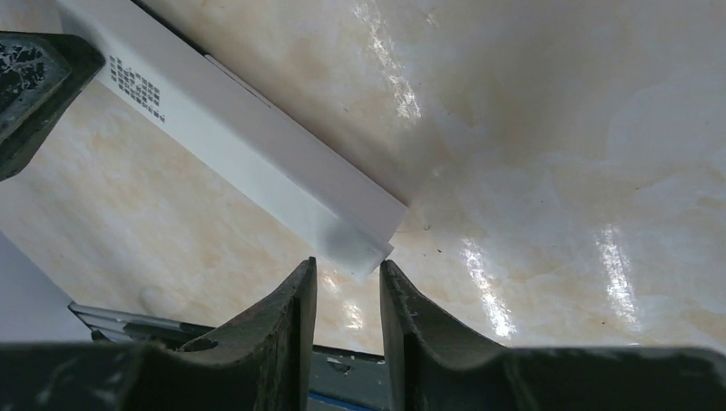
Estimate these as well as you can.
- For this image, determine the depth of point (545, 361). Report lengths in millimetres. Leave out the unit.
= 33
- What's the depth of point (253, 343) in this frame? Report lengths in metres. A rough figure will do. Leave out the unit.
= 0.07
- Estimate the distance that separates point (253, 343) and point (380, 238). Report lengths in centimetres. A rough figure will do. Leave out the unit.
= 7
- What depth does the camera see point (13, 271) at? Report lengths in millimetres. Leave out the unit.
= 565
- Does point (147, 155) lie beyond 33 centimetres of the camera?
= no
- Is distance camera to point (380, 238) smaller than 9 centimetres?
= no
